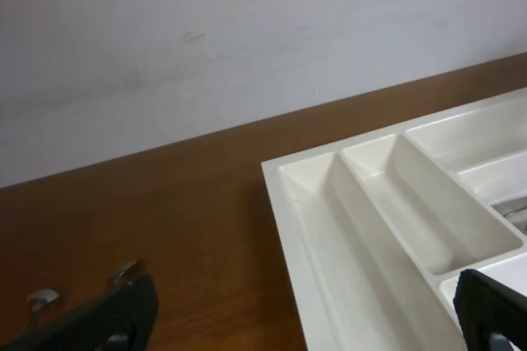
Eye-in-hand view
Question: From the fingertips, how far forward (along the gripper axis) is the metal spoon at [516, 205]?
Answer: 20.2 centimetres.

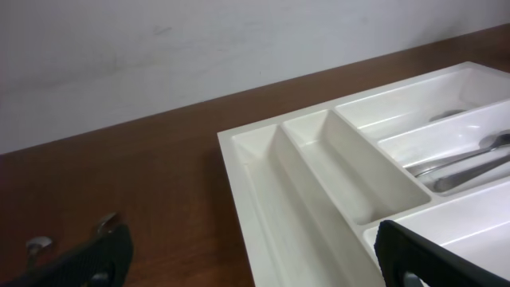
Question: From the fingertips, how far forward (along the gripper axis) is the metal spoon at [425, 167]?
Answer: 20.2 centimetres.

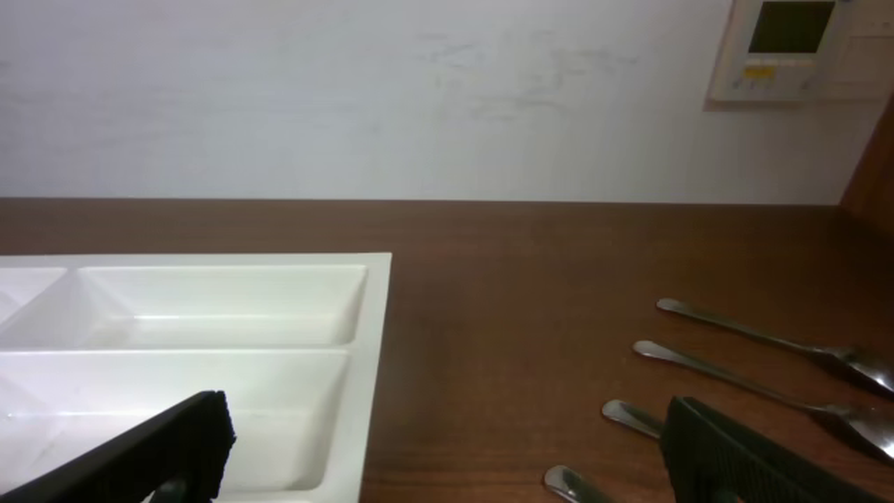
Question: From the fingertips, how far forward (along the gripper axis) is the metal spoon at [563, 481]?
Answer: 11.1 centimetres.

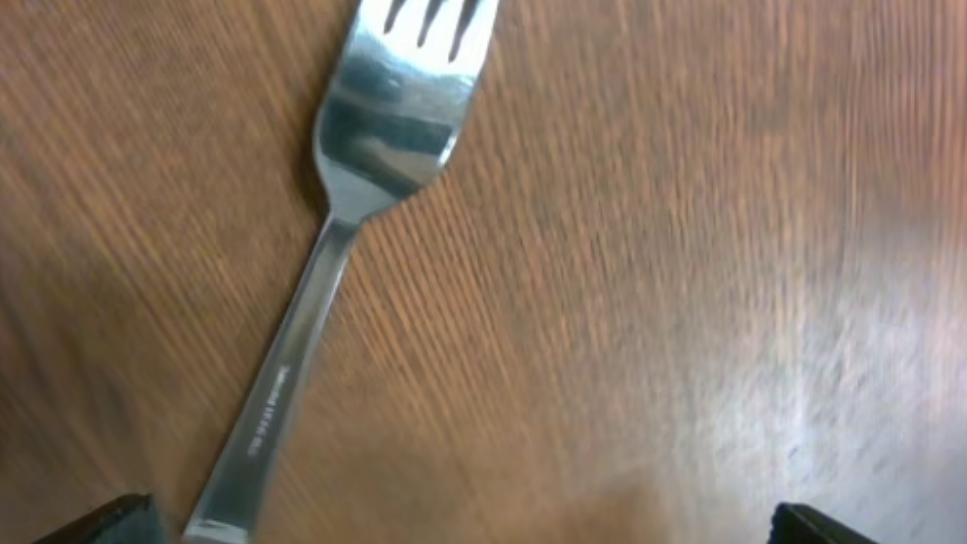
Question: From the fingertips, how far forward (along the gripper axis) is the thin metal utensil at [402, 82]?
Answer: 6.2 centimetres.

